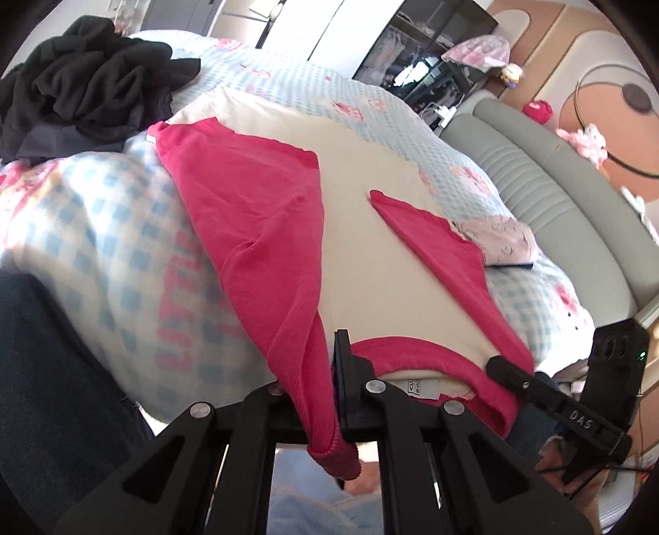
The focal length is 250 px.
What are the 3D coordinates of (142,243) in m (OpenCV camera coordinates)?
(-0.135, -0.022, 0.156)

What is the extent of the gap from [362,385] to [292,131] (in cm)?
48.0

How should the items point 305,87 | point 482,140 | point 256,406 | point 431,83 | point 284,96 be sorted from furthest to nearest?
point 431,83, point 482,140, point 305,87, point 284,96, point 256,406

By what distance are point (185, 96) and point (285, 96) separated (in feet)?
1.060

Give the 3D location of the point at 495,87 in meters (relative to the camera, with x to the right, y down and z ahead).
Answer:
(1.239, -1.331, 1.137)

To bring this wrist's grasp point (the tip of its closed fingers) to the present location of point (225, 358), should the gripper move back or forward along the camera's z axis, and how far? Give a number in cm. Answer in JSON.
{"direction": "forward", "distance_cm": 2.5}

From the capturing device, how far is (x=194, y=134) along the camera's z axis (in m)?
0.245

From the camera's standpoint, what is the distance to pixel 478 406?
0.155m

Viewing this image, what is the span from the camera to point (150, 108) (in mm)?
254

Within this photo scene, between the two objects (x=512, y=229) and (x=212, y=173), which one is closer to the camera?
(x=212, y=173)

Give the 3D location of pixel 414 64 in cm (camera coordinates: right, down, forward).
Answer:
(81.0, -184.2, 158.7)

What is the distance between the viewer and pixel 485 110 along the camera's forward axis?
1.092 meters

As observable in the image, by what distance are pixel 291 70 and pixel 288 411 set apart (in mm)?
1136

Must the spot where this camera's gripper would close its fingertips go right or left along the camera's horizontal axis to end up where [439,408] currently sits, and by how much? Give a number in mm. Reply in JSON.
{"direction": "right", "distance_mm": 38}

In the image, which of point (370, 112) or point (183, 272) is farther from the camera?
point (370, 112)

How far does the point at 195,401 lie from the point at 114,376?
7.0cm

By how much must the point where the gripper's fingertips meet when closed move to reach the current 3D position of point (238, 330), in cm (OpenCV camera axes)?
(-5.8, 0.5, 3.6)

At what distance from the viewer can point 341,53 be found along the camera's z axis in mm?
1499

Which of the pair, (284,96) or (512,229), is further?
(284,96)

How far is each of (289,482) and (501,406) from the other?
248mm

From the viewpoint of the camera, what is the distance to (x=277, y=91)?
60.8 centimetres

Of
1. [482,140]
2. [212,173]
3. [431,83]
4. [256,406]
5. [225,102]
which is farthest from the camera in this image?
[431,83]

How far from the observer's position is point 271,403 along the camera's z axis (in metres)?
0.075

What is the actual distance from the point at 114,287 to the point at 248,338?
10.6 cm

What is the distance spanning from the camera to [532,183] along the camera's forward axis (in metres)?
0.759

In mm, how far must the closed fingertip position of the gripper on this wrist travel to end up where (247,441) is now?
78

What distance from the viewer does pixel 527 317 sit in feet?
1.141
